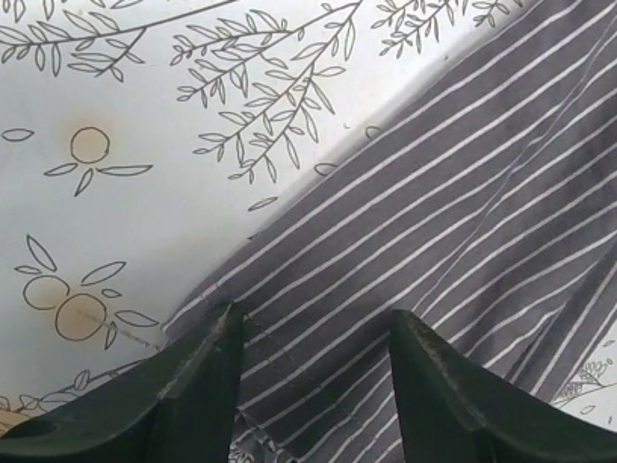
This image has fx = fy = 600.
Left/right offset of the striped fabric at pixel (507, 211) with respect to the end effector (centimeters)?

About 5.4 centimeters right, I think.

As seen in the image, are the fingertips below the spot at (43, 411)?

No.

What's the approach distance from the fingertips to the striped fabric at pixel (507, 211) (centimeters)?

Around 3.4 centimeters to go.

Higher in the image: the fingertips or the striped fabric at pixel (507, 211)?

The striped fabric at pixel (507, 211) is higher in the image.

